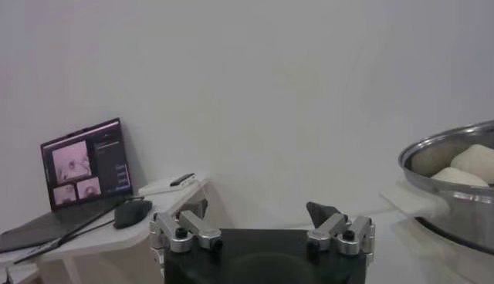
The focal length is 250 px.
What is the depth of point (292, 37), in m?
0.663
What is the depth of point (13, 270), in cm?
113.6
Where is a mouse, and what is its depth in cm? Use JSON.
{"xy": [131, 212], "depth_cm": 53.9}
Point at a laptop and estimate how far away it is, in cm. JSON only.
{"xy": [85, 159], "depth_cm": 86.2}
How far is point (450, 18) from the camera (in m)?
0.559
